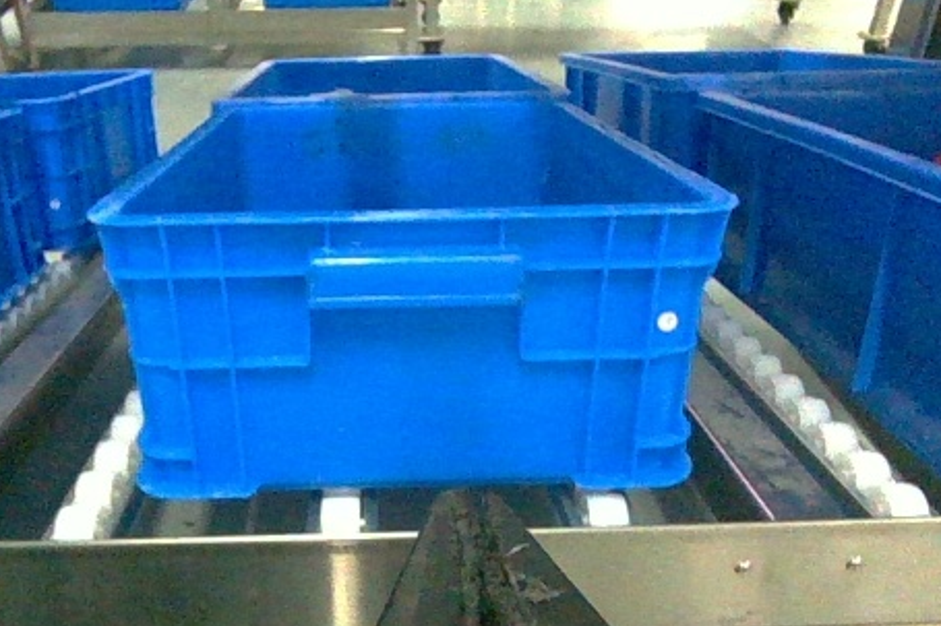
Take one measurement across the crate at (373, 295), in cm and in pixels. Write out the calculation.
Actual span: about 29.2 cm
Endpoints: (125, 302), (702, 286)
Span in pixels = sqrt((702 - 125)^2 + (302 - 286)^2) = 577 px
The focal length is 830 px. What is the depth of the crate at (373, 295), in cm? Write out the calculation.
Distance from the camera = focal length * actual span / span in pixels = 830 * 29.2 / 577 = 42.0 cm
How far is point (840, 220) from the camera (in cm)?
57.5
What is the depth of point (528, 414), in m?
0.450
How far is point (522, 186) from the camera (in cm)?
81.5
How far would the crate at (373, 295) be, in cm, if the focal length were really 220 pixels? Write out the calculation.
Distance from the camera = focal length * actual span / span in pixels = 220 * 29.2 / 577 = 11.1 cm
